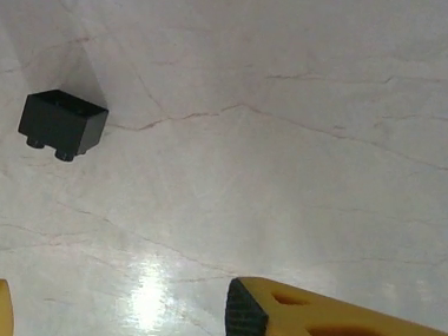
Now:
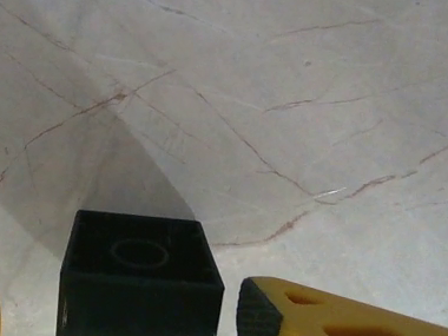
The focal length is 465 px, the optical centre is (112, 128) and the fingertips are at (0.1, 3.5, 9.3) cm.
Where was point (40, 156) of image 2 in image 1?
[46, 58]
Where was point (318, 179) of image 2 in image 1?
[169, 105]
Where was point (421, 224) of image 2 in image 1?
[217, 143]
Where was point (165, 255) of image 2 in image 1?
[79, 111]
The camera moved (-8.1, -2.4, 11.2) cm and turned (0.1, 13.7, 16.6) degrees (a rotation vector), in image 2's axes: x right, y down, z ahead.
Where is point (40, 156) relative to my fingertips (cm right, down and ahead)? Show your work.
Same point in image 1: (46, 58)
Lens distortion: small
Without the rotation = (46, 58) rotated by (-0.1, -13.7, -16.6) degrees = (-91, 94)
Disparity in x = -91 - 40 = -131 px
Pixels from centre = -91 - 112 = -203 px
Depth = (focal length × move right - pixels from centre × move ahead) / disparity = (465 × (-8.1) - (-203) × 11.2) / (-131) = (-3766.5 - (-2273.6)) / (-131) = -1492.9 / (-131) = 11.4 cm
Right of the camera = (x - centre x) × depth / focal length = (40 - 112) × 11.4 / 465 = -1.8 cm
Down from the camera = (y - centre y) × depth / focal length = (156 - 128) × 11.4 / 465 = 0.7 cm
From the fingertips = (right, down, depth) - fingertips = (-1.8, 0.7, 11.4) - (0.1, 3.5, 9.3) = (-1.9, -2.8, 2.1) cm
Between the fingers? no
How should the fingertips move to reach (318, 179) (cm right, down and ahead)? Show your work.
Same point in image 1: (169, 105)
Lens distortion: small
Without the rotation = (169, 105) rotated by (-0.1, -13.7, -16.6) degrees = (50, 107)
Disparity in x = 50 - 318 = -268 px
Pixels from centre = 50 - 112 = -62 px
Depth = (focal length × move right - pixels from centre × move ahead) / disparity = (465 × (-8.1) - (-62) × 11.2) / (-268) = (-3766.5 - (-694.4)) / (-268) = -3072.1 / (-268) = 11.5 cm
Right of the camera = (x - centre x) × depth / focal length = (318 - 112) × 11.5 / 465 = 5.1 cm
Down from the camera = (y - centre y) × depth / focal length = (179 - 128) × 11.5 / 465 = 1.3 cm
From the fingertips = (right, down, depth) - fingertips = (5.1, 1.3, 11.5) - (0.1, 3.5, 9.3) = (5.0, -2.2, 2.2) cm
Between the fingers? no
